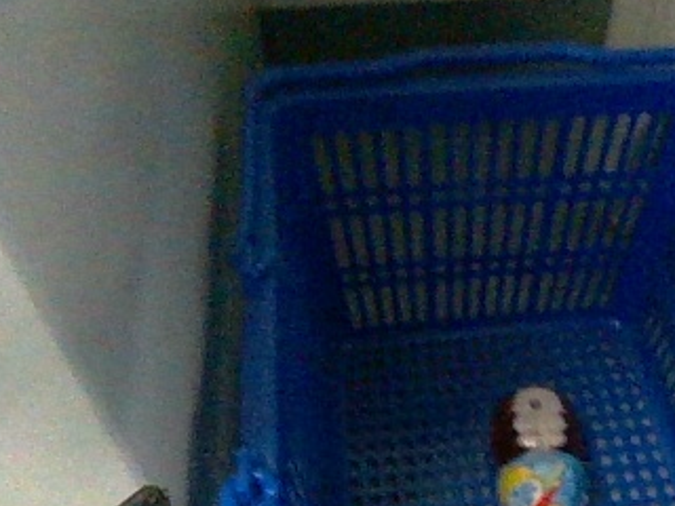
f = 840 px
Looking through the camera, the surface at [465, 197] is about 626 mm away.
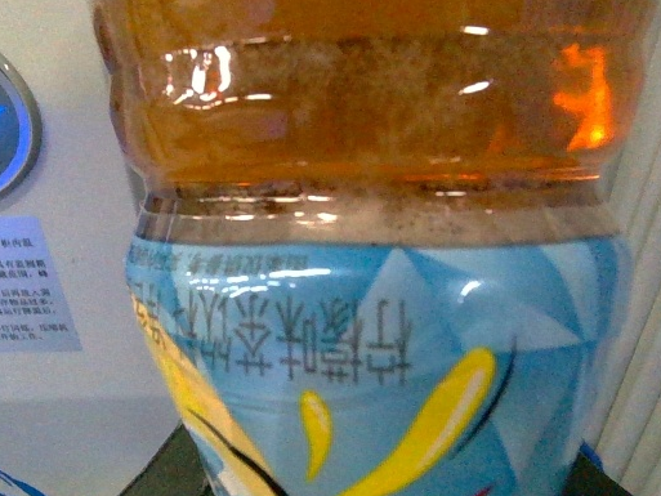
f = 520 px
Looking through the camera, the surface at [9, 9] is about 161 mm away.
